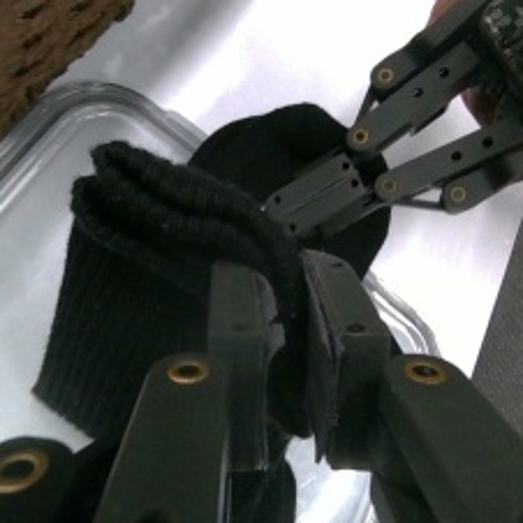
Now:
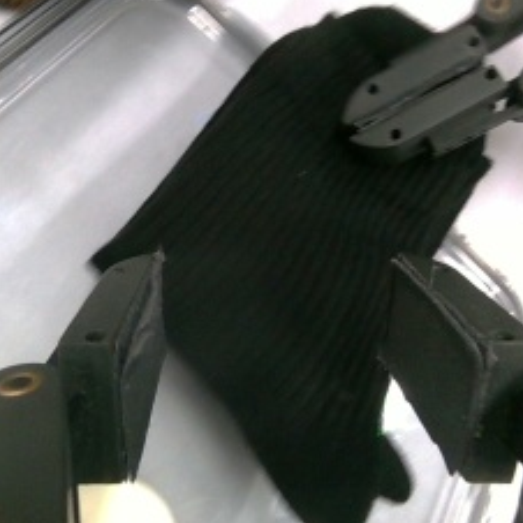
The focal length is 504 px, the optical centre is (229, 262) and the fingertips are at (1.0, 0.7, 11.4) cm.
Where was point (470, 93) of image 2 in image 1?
[342, 197]
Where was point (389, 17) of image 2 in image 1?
[303, 113]
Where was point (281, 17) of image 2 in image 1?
[216, 107]
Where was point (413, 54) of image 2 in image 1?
[305, 173]
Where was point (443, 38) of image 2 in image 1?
[324, 163]
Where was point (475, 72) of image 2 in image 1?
[345, 184]
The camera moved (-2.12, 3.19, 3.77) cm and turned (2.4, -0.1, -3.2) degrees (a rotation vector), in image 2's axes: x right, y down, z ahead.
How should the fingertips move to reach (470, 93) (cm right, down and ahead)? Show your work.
In image 1: (342, 197)
Lens distortion: small
With the camera's turn undone = (342, 197) rotated by (-2.4, 0.1, 3.2) degrees = (345, 225)
Shift in y = 225 - 93 = 132 px
Pixels from centre = 225 - 262 = -37 px
Depth = (focal length * move down - pixels from centre * move ahead) / shift = (504 * 3.19 - (-37) * 3.77) / 132 = (1607.76 - (-139.49)) / 132 = 1747.25 / 132 = 13.2 cm
Right of the camera = (x - centre x) * depth / focal length = (470 - 229) * 13.2 / 504 = 6.3 cm
Down from the camera = (y - centre y) * depth / focal length = (93 - 262) * 13.2 / 504 = -4.4 cm
Offset = (right, down, depth) - fingertips = (6.3, -4.4, 13.2) - (1.0, 0.7, 11.4) = (5.3, -5.1, 1.8) cm
Between the fingers? no
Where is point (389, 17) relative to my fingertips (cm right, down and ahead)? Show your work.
In image 1: (303, 113)
Lens distortion: small
With the camera's turn undone = (303, 113) rotated by (-2.4, 0.1, 3.2) degrees = (311, 140)
Shift in y = 140 - 17 = 123 px
Pixels from centre = 140 - 262 = -122 px
Depth = (focal length * move down - pixels from centre * move ahead) / shift = (504 * 3.19 - (-122) * 3.77) / 123 = (1607.76 - (-459.94)) / 123 = 2067.7 / 123 = 16.8 cm
Right of the camera = (x - centre x) * depth / focal length = (389 - 229) * 16.8 / 504 = 5.3 cm
Down from the camera = (y - centre y) * depth / focal length = (17 - 262) * 16.8 / 504 = -8.2 cm
Offset = (right, down, depth) - fingertips = (5.3, -8.2, 16.8) - (1.0, 0.7, 11.4) = (4.3, -8.9, 5.4) cm
Between the fingers? no
